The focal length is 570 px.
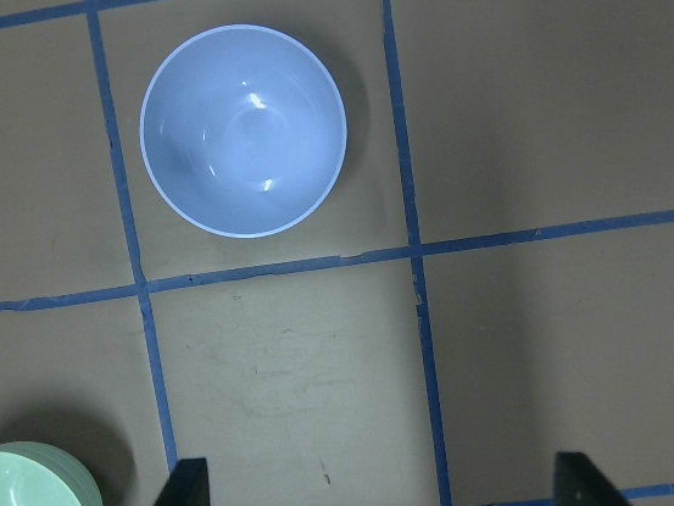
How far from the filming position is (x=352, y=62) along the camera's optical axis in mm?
468

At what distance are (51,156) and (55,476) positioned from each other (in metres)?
0.266

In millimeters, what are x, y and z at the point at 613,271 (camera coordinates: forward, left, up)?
(473, -231, -15)

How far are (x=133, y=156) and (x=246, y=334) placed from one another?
18.2 centimetres

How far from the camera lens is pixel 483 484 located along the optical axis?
19.64 inches

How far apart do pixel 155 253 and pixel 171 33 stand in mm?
185

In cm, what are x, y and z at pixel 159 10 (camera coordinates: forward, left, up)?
(47.2, 14.7, 20.1)

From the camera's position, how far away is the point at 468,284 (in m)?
0.482

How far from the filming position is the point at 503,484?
1.633ft

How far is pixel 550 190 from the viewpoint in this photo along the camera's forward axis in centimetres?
47.0

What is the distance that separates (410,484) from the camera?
50.3 cm

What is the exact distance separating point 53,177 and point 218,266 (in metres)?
0.163

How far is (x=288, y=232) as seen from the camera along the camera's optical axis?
48.6cm

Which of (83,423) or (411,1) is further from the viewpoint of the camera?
(83,423)

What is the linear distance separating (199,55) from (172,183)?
0.096 meters

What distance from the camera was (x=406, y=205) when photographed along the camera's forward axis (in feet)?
1.568

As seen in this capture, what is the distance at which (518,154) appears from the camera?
1.537 feet

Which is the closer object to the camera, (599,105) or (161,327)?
(599,105)

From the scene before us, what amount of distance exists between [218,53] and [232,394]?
0.941 feet

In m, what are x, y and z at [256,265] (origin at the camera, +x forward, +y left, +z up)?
(0.490, 0.070, -0.011)
